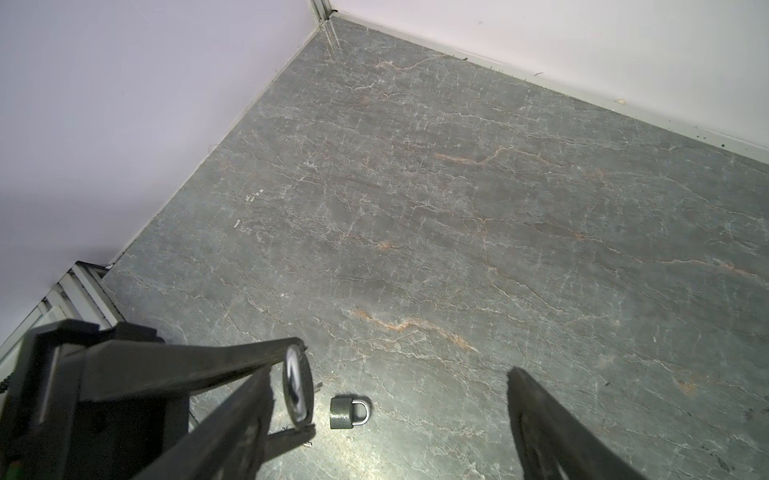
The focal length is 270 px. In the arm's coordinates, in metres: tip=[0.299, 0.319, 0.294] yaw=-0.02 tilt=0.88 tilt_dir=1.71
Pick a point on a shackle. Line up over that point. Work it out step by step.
Shackle: at (298, 387)
Where the gripper would land: (426, 359)
Offset right in the picture ≈ -0.045 m
Offset up in the picture ≈ -0.003 m
Picture right, in the arm's axes = (cos(yaw), sin(yaw)) = (cos(-0.02), sin(-0.02)) = (1.000, -0.020)
Picture up, in the arm's axes = (-sin(yaw), cos(yaw)) = (0.020, 1.000)
Move = offset right × picture right + offset up × picture up = -0.045 × (1.000, -0.020) + (-0.003) × (0.020, 1.000) = (-0.045, -0.002) m
Goal = tip + move = (0.299, 0.319) + (-0.045, -0.002) = (0.254, 0.317) m
Distance to move = √((-0.045)² + (-0.002)²) = 0.045 m
Lined up to begin with (within 0.02 m)? 0.045 ≥ 0.02, so no
